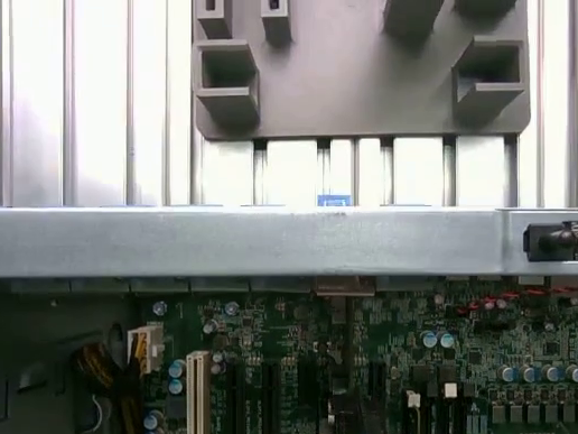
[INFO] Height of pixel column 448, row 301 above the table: 2 cm.
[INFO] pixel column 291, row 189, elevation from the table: 0 cm.
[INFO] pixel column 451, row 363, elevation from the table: 2 cm.
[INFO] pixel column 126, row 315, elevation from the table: 3 cm.
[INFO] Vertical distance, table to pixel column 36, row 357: 11 cm.
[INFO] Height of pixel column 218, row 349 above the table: 2 cm.
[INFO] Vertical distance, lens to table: 28 cm.
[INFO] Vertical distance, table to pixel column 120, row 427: 4 cm.
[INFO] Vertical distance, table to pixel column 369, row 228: 17 cm.
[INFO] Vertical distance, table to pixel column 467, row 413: 2 cm.
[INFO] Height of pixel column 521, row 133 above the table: 0 cm.
